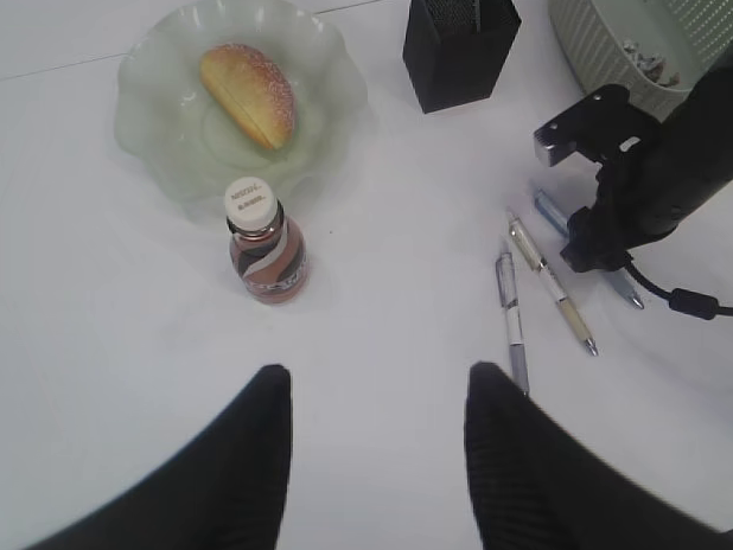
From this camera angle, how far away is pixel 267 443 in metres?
0.098

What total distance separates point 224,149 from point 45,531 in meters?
0.345

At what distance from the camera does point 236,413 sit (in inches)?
3.83

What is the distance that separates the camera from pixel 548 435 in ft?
0.294

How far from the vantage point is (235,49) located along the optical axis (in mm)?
517

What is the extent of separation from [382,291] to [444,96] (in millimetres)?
198

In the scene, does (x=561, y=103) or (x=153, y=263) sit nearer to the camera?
(x=153, y=263)

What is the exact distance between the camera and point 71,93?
0.566m

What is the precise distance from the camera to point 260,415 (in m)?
0.096

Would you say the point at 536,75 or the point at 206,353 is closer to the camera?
the point at 206,353

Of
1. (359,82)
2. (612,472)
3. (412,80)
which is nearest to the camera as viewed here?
(612,472)

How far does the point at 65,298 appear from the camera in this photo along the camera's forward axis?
50.7 centimetres

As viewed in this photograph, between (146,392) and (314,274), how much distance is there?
170 mm

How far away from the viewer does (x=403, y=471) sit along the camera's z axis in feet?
1.565

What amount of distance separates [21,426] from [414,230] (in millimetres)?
363

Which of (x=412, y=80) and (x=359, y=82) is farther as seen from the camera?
(x=412, y=80)

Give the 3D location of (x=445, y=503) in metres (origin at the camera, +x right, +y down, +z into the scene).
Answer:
(0.062, 0.180, 0.471)

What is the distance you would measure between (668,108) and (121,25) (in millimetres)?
531

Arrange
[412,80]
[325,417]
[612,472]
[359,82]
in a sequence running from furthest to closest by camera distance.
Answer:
1. [412,80]
2. [359,82]
3. [325,417]
4. [612,472]

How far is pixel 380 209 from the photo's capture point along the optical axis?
544mm

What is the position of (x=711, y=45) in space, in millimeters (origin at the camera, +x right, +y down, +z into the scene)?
(346, -231, 581)

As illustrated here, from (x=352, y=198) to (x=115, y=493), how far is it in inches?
12.31

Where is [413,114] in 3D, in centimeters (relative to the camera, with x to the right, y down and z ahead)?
(4.7, -16.0, 57.4)
